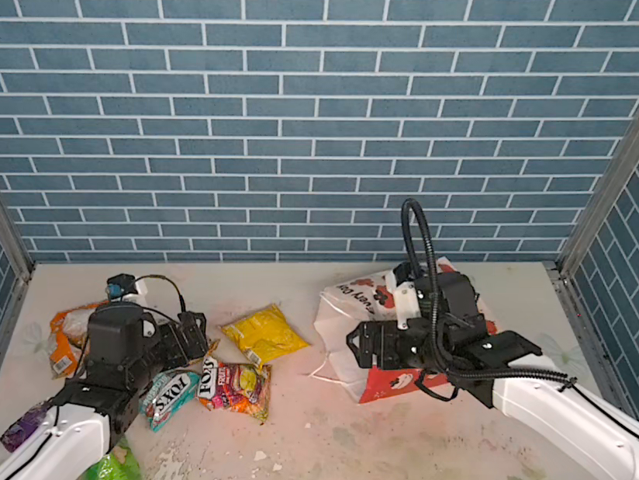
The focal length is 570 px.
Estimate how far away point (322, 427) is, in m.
0.997
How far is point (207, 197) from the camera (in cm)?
115.4
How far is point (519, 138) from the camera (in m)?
1.054
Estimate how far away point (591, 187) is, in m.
1.140
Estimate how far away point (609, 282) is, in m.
1.146
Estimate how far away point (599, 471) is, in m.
0.512
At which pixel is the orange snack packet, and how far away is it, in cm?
(75, 321), 107.4 cm
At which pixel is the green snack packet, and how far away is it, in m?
(165, 394), 0.979 m
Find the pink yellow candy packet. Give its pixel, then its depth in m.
(244, 387), 0.971 m
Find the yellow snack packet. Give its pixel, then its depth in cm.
(266, 332), 108.6 cm
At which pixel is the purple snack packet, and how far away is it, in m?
(19, 430), 0.928 m
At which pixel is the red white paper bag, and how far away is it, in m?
(347, 302), 0.981 m
